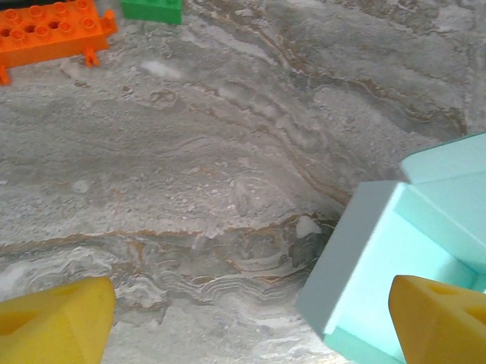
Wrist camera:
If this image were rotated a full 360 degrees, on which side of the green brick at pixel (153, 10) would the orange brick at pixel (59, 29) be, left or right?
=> left
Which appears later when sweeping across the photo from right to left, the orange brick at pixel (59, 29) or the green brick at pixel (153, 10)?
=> the orange brick
